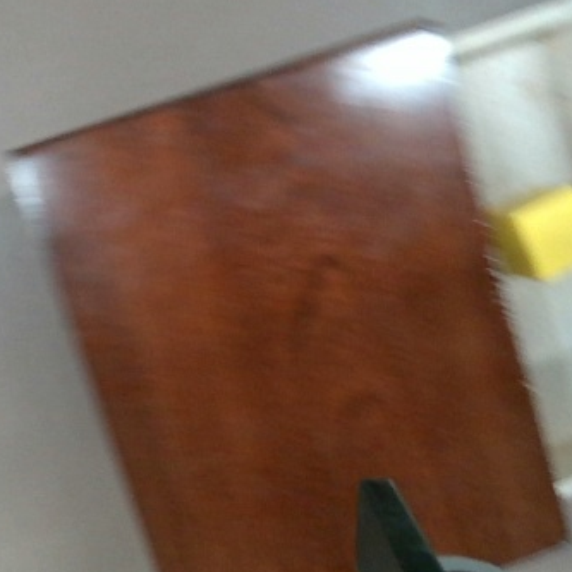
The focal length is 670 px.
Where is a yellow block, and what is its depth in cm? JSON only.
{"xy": [547, 236], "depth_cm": 46.0}
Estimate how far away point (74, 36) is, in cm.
58.5
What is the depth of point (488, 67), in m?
0.487
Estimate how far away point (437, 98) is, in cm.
38.9
